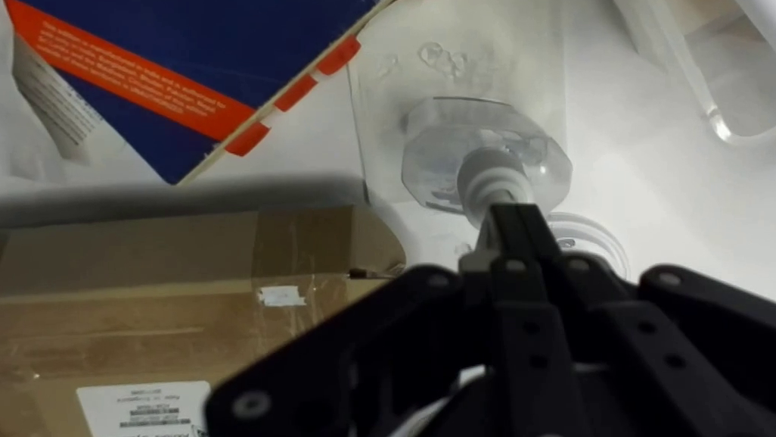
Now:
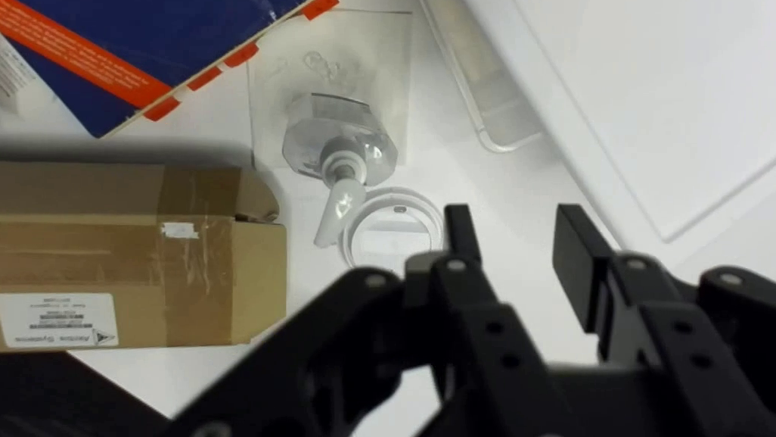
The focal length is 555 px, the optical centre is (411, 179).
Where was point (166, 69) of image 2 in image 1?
[247, 85]
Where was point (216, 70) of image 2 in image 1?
[309, 80]
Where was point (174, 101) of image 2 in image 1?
[261, 128]
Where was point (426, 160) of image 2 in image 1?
[594, 172]
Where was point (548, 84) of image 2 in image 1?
out of view
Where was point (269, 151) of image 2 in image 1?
[385, 180]
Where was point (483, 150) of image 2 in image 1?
[676, 149]
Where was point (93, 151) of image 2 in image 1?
[172, 200]
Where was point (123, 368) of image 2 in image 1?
out of view
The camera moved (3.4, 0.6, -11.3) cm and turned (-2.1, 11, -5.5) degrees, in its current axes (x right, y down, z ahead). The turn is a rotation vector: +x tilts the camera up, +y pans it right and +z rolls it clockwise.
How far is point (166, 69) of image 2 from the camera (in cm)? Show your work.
In image 1: (247, 85)
Lens distortion: small
Without the rotation = (247, 85) rotated by (2.1, -11, 5.5) degrees = (133, 33)
Disparity in y = 33 − 69 = -36 px
Pixels from centre = 33 − 179 = -146 px
Depth = (focal length × move down − pixels from centre × move ahead) / disparity = (555 × 0.6 − (-146) × (-11.3)) / (-36) = (333 − 1649.8) / (-36) = -1316.8 / (-36) = 36.6 cm
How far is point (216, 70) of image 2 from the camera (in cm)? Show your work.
In image 1: (309, 80)
Lens distortion: small
Without the rotation = (309, 80) rotated by (2.1, -11, 5.5) degrees = (204, 38)
Disparity in y = 38 − 70 = -32 px
Pixels from centre = 38 − 179 = -141 px
Depth = (focal length × move down − pixels from centre × move ahead) / disparity = (555 × 0.6 − (-141) × (-11.3)) / (-32) = (333 − 1593.3) / (-32) = -1260.3 / (-32) = 39.4 cm
